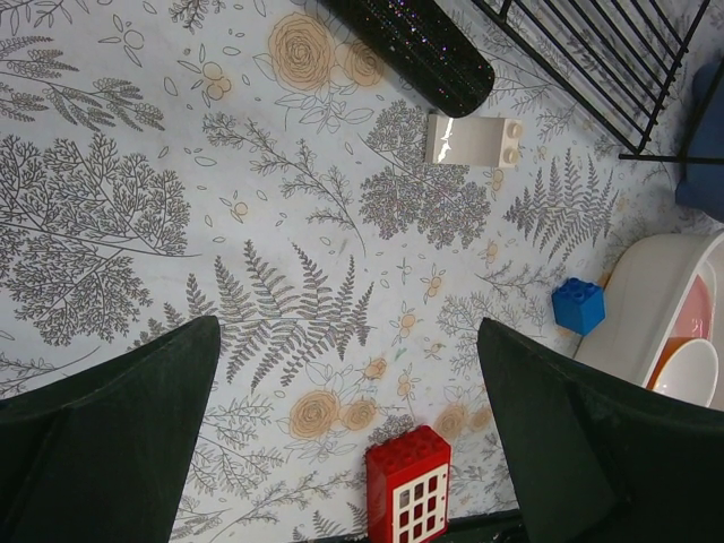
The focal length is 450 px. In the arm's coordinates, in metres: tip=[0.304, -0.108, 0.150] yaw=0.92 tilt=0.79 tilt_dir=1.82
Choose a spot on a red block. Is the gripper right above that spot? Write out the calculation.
Red block: pixel (408, 468)
Where the gripper would land: (231, 251)
Gap right in the image ≈ 0.117 m
Gap up in the image ≈ -0.181 m
Image right, in the arm's axes = (cos(yaw), sin(yaw)) = (cos(0.92), sin(0.92)) = (0.606, 0.796)
Image up, in the arm's axes = (-sin(yaw), cos(yaw)) = (-0.796, 0.606)
Move = gap right · image right + gap up · image up = 0.117 · (0.606, 0.796) + (-0.181) · (-0.796, 0.606) = (0.215, -0.017) m
New position = tip + move = (0.304, -0.108) + (0.215, -0.017) = (0.519, -0.125) m
Length of the move = √(0.215² + (-0.017)²) = 0.216 m
Lined up (within 0.02 m)? 0.216 ≥ 0.02, so no
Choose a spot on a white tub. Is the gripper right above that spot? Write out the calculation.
White tub: pixel (654, 274)
Where the gripper would land: (231, 251)
Gap right in the image ≈ 0.382 m
Gap up in the image ≈ -0.056 m
Image right, in the arm's axes = (cos(yaw), sin(yaw)) = (cos(0.92), sin(0.92)) = (0.606, 0.796)
Image up, in the arm's axes = (-sin(yaw), cos(yaw)) = (-0.796, 0.606)
Move = gap right · image right + gap up · image up = 0.382 · (0.606, 0.796) + (-0.056) · (-0.796, 0.606) = (0.276, 0.270) m
New position = tip + move = (0.304, -0.108) + (0.276, 0.270) = (0.580, 0.162) m
Length of the move = √(0.276² + 0.270²) = 0.386 m
Lined up (within 0.02 m)? 0.386 ≥ 0.02, so no
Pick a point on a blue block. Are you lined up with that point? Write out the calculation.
Blue block: pixel (579, 308)
Where the gripper would land: (231, 251)
Gap right in the image ≈ 0.302 m
Gap up in the image ≈ -0.082 m
Image right, in the arm's axes = (cos(yaw), sin(yaw)) = (cos(0.92), sin(0.92)) = (0.606, 0.796)
Image up, in the arm's axes = (-sin(yaw), cos(yaw)) = (-0.796, 0.606)
Move = gap right · image right + gap up · image up = 0.302 · (0.606, 0.796) + (-0.082) · (-0.796, 0.606) = (0.248, 0.191) m
New position = tip + move = (0.304, -0.108) + (0.248, 0.191) = (0.552, 0.083) m
Length of the move = √(0.248² + 0.191²) = 0.313 m
Lined up (within 0.02 m)? 0.313 ≥ 0.02, so no
